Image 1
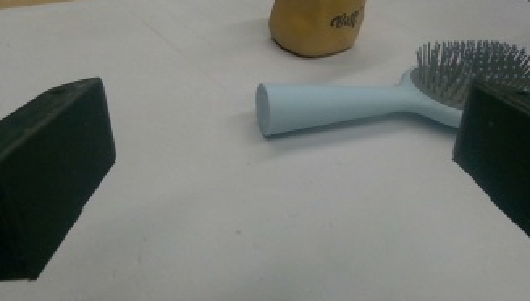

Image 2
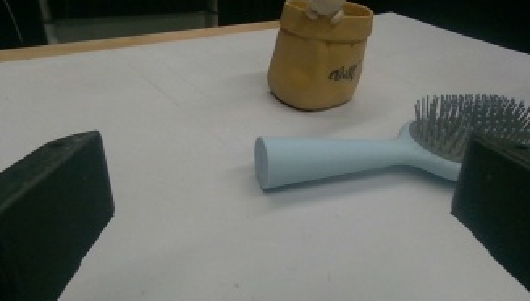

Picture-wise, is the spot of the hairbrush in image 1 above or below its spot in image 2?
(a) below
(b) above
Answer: b
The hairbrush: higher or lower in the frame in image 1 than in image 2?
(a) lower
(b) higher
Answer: b
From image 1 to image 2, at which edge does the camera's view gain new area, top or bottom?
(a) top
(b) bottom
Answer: a
